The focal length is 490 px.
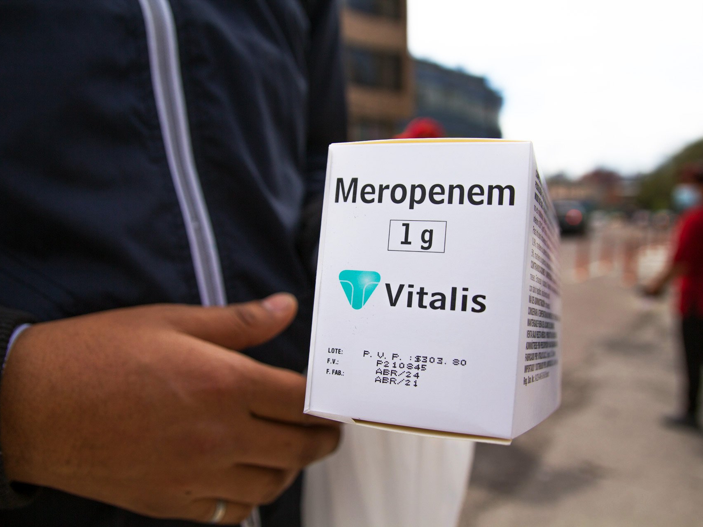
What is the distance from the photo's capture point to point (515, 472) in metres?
2.36

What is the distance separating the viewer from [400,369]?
15.3 inches

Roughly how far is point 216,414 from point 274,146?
0.44 m

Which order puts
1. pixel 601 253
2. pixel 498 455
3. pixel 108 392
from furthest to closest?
pixel 601 253 → pixel 498 455 → pixel 108 392

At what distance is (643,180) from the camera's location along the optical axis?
154 feet

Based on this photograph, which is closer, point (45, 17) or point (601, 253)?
point (45, 17)

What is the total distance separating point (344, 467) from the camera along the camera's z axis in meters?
0.76

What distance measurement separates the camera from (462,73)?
123 centimetres

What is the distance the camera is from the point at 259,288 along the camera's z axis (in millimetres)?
750

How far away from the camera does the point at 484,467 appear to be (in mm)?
2403

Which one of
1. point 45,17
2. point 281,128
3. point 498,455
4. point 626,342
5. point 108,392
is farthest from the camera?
point 626,342

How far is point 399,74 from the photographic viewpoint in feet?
42.5

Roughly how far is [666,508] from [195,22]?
253cm

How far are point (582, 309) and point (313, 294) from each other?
6.09 meters

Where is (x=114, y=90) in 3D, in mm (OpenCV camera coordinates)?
(-313, -229, 649)

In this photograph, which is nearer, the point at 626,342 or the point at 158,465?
the point at 158,465

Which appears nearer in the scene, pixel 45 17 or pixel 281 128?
pixel 45 17

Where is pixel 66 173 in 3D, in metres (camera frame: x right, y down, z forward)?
(-0.36, -0.11, 0.62)

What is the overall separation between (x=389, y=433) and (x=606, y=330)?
5.19 m

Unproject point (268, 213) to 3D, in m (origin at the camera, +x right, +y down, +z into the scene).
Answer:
(-0.13, -0.08, 0.74)

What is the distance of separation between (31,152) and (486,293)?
1.85 feet

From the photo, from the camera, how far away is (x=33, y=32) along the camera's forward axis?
61 cm

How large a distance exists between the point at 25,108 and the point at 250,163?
11.0 inches
